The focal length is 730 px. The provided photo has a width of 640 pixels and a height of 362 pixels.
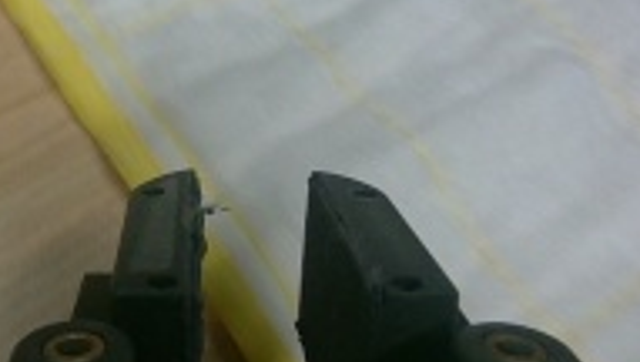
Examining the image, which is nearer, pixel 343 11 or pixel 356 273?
pixel 356 273

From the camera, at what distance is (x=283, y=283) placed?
0.12 m

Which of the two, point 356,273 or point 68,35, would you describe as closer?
point 356,273

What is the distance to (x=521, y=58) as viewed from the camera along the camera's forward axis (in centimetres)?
16.2

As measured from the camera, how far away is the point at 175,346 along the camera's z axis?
7.5cm

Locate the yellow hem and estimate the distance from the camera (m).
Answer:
[58,62], 0.137 m

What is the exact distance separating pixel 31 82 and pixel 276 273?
60mm

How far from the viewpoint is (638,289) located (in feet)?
0.47

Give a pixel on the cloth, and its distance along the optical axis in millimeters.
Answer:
[514, 28], 166 millimeters

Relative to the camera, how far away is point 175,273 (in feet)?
0.25

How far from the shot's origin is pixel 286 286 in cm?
12.2

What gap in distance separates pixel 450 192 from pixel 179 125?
0.05 m

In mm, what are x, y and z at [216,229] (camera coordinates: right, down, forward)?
(-19, 9, 129)

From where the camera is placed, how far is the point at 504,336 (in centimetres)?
7.7

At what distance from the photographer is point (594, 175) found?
15.2 centimetres

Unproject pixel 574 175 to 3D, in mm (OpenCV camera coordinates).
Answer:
(48, -1, 151)

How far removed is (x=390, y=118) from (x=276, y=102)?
0.02m

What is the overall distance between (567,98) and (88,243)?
0.10 metres
